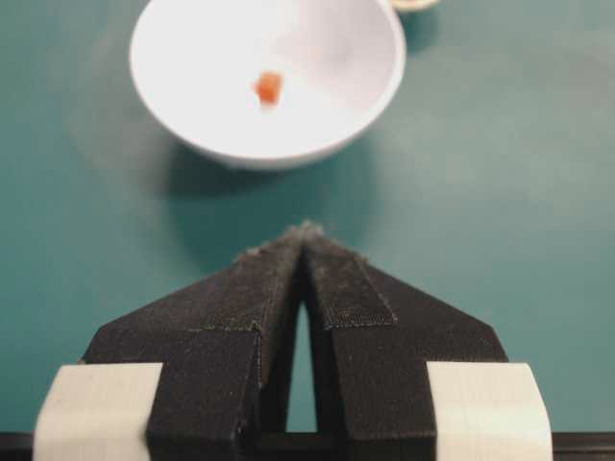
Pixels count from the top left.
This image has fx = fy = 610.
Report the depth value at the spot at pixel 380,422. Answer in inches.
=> Approximately 3in
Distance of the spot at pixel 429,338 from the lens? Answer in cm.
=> Approximately 8cm
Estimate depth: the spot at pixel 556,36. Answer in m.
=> Approximately 0.39m
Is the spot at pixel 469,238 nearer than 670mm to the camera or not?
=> Yes
